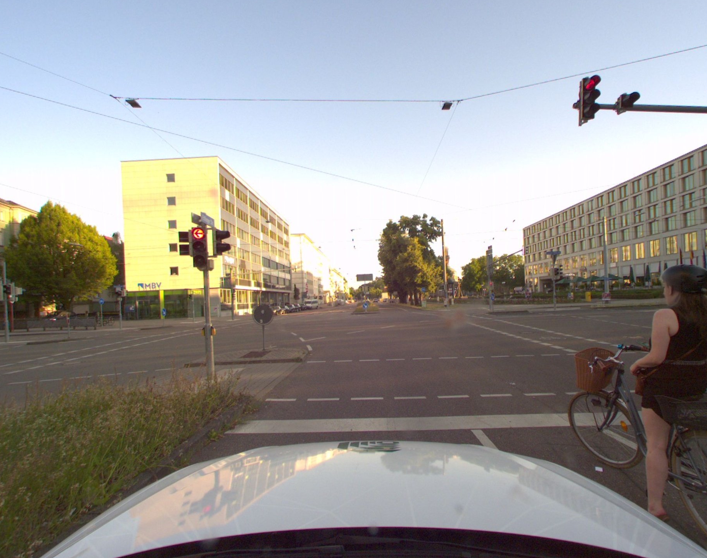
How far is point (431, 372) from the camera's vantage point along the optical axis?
25.6ft

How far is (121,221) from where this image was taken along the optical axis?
55.1m

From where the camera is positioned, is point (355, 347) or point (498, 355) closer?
point (498, 355)

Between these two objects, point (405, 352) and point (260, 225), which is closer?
point (405, 352)

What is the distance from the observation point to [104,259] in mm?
55293

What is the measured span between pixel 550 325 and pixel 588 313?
7.43 m

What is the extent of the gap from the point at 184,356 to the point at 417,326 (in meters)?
11.5

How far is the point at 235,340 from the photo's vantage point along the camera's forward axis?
54.2ft

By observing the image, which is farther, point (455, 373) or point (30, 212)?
point (30, 212)

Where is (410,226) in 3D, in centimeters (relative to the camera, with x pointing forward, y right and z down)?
(6710, 1044, -914)

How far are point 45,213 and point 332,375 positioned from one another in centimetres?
5631

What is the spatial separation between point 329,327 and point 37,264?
42.1 metres

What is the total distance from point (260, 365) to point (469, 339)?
7.90 metres

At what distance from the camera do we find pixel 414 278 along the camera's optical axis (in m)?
57.5

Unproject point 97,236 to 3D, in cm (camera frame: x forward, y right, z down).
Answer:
(5352, -3520, -570)

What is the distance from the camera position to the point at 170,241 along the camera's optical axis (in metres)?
54.7

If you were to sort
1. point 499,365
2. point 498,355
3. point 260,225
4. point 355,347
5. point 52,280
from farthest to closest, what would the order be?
point 260,225 → point 52,280 → point 355,347 → point 498,355 → point 499,365

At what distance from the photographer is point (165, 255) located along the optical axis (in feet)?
179

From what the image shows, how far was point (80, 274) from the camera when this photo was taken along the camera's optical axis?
51.4m

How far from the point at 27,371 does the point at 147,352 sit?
11.6ft

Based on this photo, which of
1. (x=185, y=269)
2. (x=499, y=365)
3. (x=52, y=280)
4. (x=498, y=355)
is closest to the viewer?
(x=499, y=365)

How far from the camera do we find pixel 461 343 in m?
12.7

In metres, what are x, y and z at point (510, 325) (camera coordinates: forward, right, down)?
(17.84, 7.65, 2.24)
